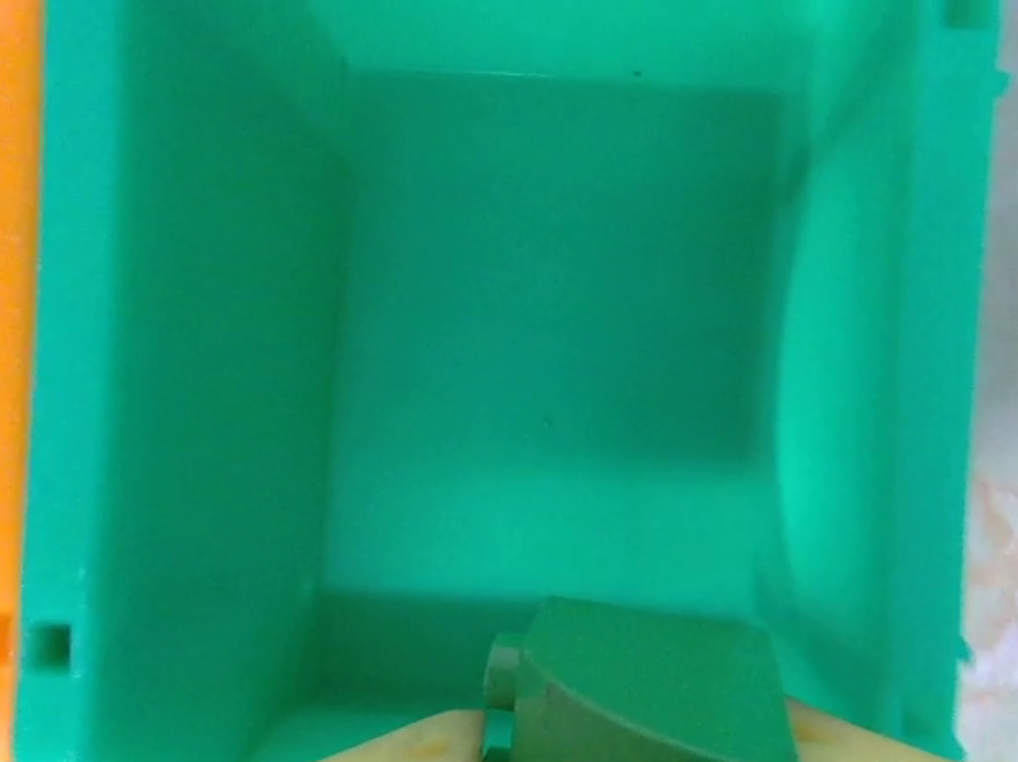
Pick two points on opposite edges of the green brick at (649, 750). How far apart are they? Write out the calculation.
Physical size ≈ 2.8 cm
Opposite edges: (512, 750), (795, 750)
Size in pixels = 795 − 512 = 283 px
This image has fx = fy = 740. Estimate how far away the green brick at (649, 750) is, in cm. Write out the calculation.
Distance = focal length × physical size ÷ size in pixels = 740 × 2.8 ÷ 283 = 7.3 cm
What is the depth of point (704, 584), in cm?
16.8
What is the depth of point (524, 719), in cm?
7.5
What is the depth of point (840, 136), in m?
0.123
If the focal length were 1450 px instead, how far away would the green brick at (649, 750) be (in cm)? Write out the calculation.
Distance = focal length × physical size ÷ size in pixels = 1450 × 2.8 ÷ 283 = 14.3 cm
